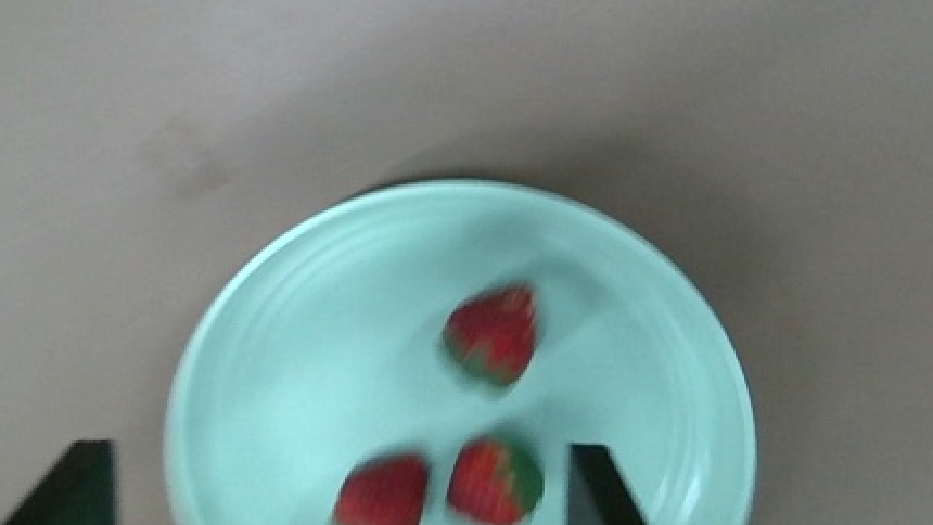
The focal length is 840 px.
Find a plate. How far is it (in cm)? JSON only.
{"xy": [259, 369], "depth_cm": 29.8}
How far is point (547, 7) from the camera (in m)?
0.276
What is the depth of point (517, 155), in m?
0.286
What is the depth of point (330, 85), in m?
0.285
